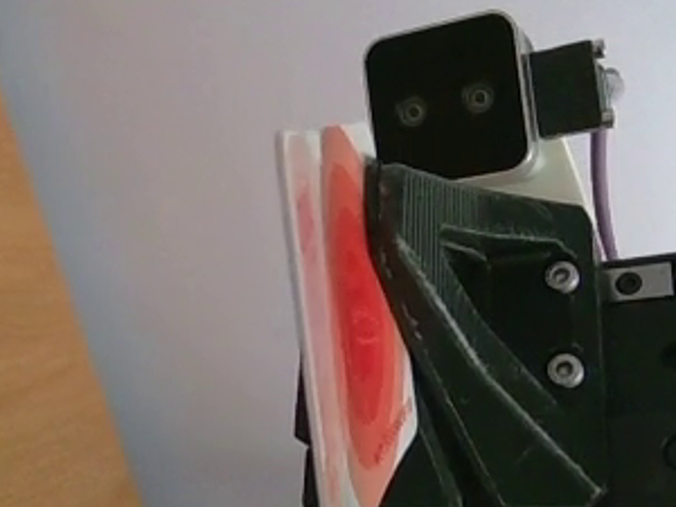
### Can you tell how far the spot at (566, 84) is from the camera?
~8.9 inches

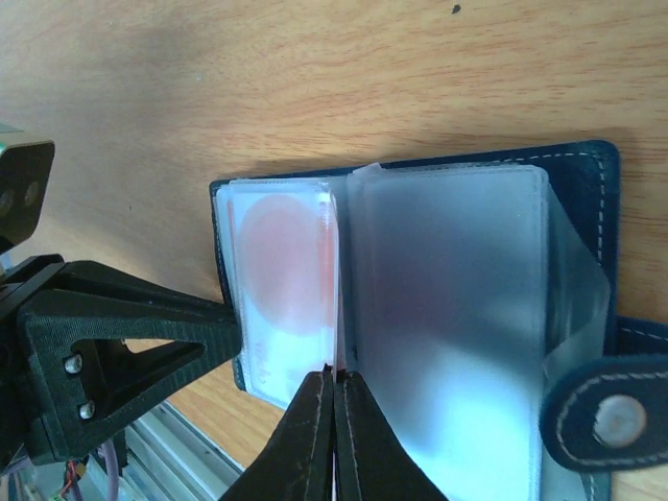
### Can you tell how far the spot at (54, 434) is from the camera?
~6.1 inches

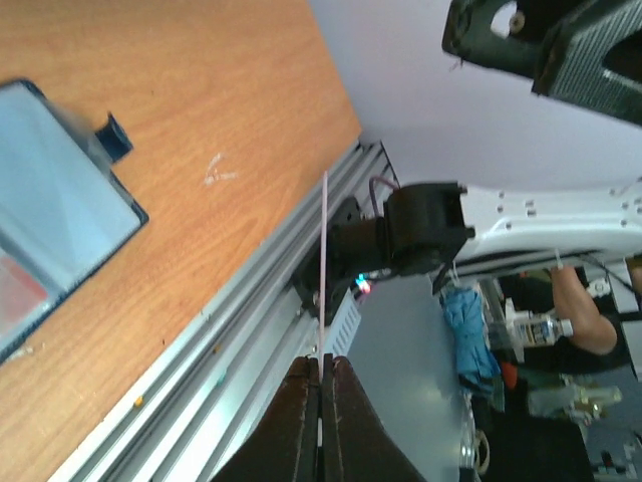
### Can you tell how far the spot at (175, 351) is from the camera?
~10.4 inches

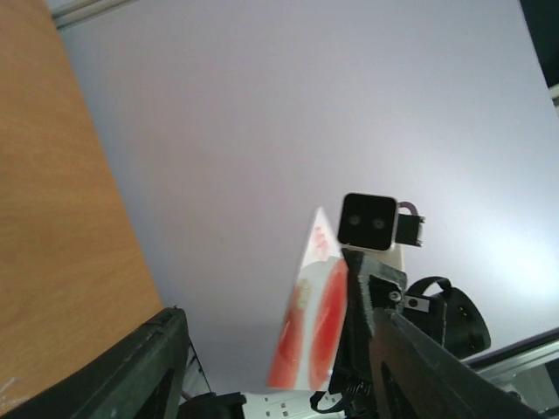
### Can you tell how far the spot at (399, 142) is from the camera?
~28.2 inches

